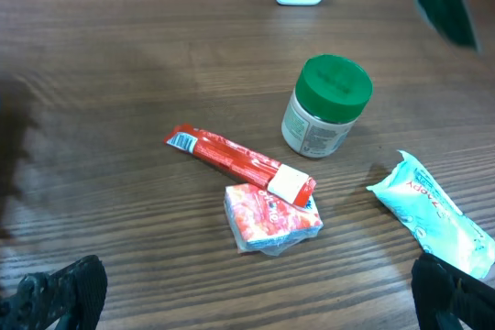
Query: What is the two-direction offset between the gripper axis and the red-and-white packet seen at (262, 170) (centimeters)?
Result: 0.2 to the right, then 4.5 down
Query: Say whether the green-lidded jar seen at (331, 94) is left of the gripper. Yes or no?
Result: no
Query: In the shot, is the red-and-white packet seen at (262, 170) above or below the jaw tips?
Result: above
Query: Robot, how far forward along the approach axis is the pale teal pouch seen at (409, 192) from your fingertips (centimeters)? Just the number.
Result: 16.1
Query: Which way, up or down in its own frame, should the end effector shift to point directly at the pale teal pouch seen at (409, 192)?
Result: down
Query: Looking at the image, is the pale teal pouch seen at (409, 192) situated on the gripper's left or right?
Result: right
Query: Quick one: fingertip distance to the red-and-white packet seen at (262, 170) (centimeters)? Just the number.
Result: 16.3
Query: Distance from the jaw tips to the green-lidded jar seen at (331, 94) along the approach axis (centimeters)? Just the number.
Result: 18.1
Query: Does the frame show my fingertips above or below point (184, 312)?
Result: above
